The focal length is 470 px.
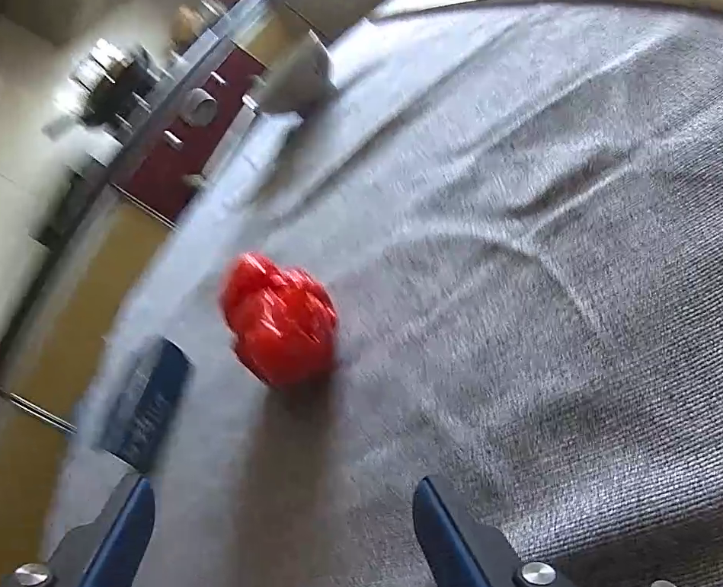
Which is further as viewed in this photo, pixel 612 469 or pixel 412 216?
pixel 412 216

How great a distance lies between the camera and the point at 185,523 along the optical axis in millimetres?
216

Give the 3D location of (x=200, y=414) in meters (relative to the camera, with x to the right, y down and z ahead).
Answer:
(-0.101, 0.076, 0.278)

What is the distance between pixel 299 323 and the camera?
0.18 meters

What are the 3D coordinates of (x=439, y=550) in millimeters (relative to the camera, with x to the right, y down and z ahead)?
(19, 54, 89)

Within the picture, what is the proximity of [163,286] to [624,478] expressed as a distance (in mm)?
557

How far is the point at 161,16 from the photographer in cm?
166.7

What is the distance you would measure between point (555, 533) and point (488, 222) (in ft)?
0.40

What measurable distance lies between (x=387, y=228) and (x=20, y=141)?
1.46m

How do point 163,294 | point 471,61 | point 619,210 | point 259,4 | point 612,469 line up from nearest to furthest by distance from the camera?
point 612,469, point 619,210, point 471,61, point 163,294, point 259,4

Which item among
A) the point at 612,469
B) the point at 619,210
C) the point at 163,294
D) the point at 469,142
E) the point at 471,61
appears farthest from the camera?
the point at 163,294

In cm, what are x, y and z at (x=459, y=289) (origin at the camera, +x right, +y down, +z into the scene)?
(3.7, -0.2, 17.6)

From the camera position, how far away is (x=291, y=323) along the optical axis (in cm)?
17.6

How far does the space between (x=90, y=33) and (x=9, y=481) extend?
167.4cm

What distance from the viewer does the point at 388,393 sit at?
17.1cm

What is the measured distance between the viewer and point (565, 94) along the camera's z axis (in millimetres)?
191

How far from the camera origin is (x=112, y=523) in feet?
0.26

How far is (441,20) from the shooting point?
14.66 inches

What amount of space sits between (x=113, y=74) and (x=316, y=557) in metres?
1.36

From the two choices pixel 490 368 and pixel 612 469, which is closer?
pixel 612 469

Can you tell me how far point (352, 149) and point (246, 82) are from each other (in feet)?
2.94

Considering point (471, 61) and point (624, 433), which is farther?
point (471, 61)

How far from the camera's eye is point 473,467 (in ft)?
0.42
